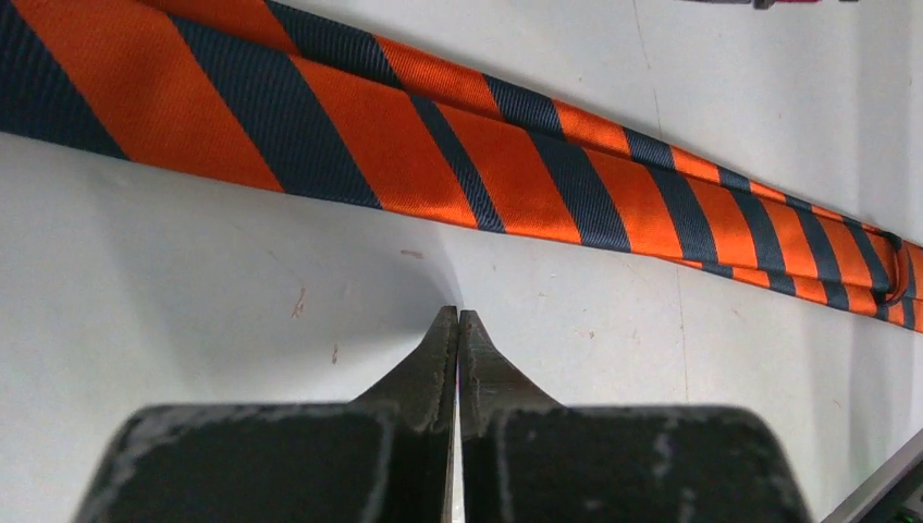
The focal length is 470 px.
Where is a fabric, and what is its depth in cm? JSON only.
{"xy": [238, 92], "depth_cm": 10.9}
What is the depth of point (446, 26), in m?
0.14
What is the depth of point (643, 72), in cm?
18.5
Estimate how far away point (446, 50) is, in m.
0.14
